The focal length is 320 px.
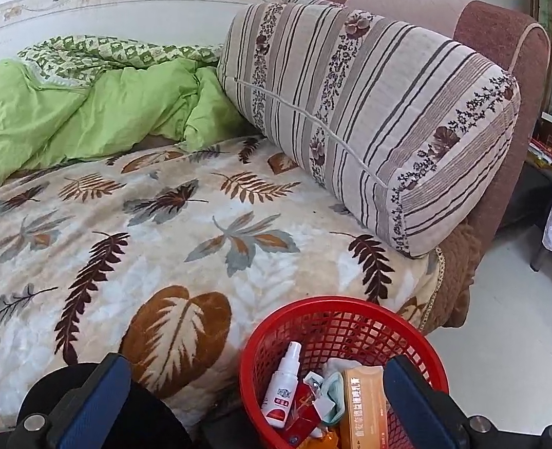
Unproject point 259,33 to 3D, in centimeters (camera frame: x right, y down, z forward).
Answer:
(-3.3, -46.7, 66.3)

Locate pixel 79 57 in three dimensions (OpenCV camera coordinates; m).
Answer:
(-0.603, -0.556, 0.757)

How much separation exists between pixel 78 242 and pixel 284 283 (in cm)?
31.1

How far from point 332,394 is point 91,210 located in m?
0.458

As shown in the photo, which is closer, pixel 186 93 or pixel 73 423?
pixel 73 423

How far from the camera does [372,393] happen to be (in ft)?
0.973

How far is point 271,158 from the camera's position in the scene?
780 millimetres

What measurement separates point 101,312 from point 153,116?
2.082 ft

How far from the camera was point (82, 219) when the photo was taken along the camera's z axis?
444mm

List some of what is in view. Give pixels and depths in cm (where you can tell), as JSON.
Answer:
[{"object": "striped bolster pillow", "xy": [371, 115], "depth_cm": 44.0}, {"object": "red mesh basket", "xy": [371, 321]}, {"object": "white spray bottle", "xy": [282, 385], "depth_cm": 30.0}, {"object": "pink headboard", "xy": [493, 44]}, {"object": "orange box", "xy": [362, 415], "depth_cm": 28.1}]

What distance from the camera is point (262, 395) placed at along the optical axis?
31.2 centimetres

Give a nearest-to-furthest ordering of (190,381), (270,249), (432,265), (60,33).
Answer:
1. (190,381)
2. (270,249)
3. (432,265)
4. (60,33)

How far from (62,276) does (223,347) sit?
0.754 feet

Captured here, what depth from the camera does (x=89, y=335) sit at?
0.886 ft

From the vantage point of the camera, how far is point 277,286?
373 mm

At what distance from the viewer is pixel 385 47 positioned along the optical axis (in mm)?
408

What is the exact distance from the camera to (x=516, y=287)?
45.62 inches

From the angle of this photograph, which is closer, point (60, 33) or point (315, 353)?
point (315, 353)
